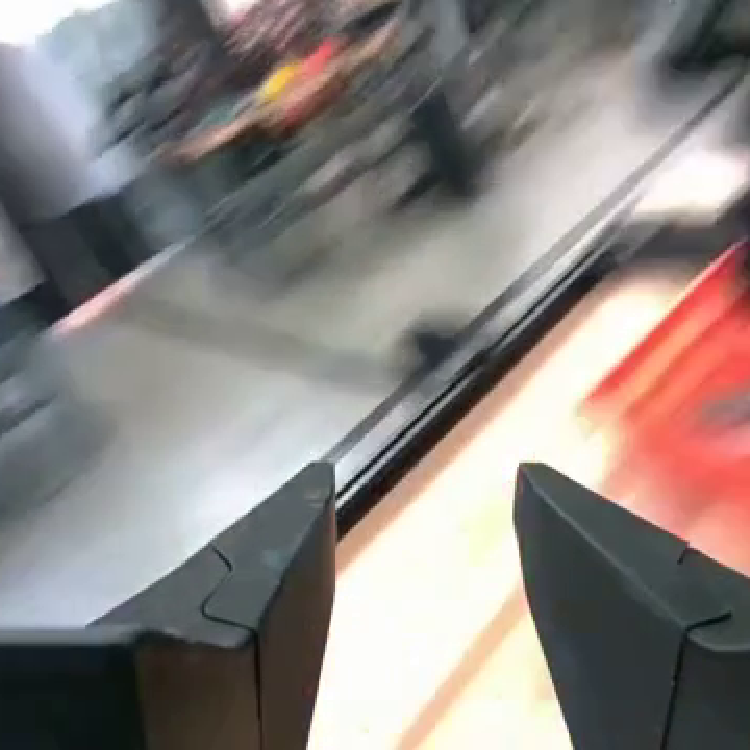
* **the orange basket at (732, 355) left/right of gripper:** Right
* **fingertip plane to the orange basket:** 11.9 inches
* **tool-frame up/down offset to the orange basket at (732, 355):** Down by 2.8 inches
